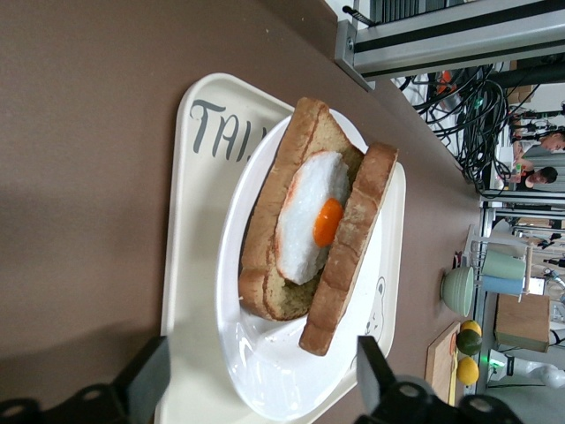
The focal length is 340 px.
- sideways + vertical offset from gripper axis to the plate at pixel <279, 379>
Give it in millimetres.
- 6 mm right, 61 mm down
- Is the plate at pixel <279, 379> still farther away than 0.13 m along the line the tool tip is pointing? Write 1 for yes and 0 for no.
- 0
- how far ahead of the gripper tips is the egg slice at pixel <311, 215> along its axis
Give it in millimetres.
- 54 mm
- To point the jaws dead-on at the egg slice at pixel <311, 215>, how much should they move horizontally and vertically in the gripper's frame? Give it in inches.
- 1.0 in right, 2.3 in up
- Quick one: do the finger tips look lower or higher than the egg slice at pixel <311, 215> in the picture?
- lower
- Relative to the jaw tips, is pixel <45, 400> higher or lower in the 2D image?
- lower
